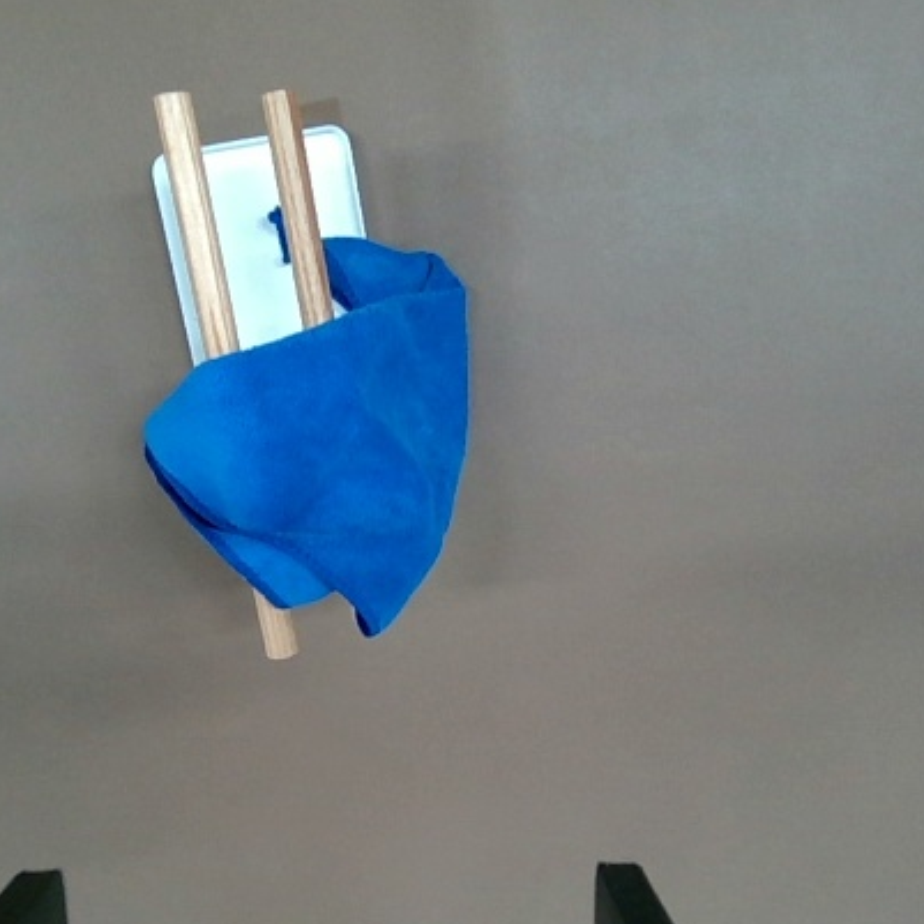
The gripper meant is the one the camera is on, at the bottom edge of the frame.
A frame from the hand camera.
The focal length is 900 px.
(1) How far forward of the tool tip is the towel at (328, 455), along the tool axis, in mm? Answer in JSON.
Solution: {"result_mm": 238}
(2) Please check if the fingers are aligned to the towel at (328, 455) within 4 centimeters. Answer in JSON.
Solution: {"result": false}
